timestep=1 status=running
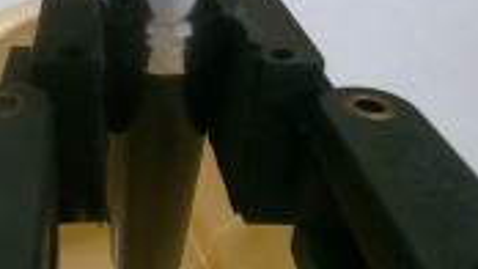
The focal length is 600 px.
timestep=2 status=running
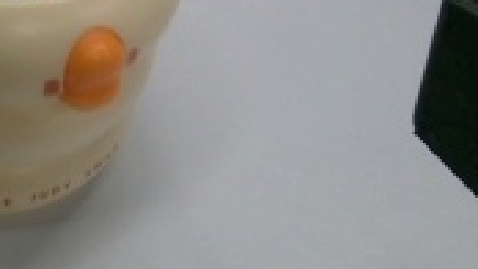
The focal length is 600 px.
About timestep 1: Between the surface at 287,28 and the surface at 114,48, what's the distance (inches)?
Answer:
1.1 in
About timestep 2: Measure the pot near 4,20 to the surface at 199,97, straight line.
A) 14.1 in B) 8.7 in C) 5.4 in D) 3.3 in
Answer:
C) 5.4 in
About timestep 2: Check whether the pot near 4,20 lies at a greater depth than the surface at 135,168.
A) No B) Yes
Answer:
A) No
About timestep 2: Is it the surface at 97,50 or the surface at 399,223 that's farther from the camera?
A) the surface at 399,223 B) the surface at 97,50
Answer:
A) the surface at 399,223
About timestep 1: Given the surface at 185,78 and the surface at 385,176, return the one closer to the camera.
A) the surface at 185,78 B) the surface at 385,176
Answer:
B) the surface at 385,176
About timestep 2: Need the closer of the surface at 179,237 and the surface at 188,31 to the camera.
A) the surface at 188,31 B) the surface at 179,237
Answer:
B) the surface at 179,237
